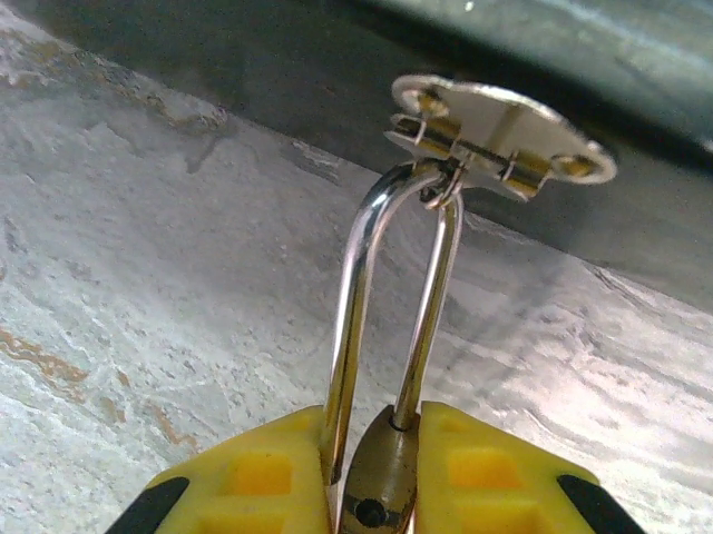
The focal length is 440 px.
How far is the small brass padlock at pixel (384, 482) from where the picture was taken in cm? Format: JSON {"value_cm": 7.9}
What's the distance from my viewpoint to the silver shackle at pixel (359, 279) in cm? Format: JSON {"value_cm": 6.4}
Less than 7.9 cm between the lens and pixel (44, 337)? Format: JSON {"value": false}
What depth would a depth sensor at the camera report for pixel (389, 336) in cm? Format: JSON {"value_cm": 12.2}
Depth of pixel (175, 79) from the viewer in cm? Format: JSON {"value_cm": 10.7}
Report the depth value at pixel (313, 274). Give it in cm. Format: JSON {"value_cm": 12.1}
